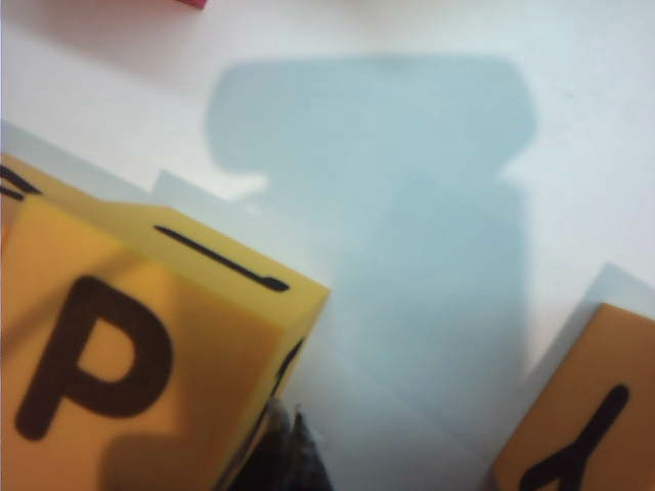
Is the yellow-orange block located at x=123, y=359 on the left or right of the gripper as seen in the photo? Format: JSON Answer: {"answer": "left"}
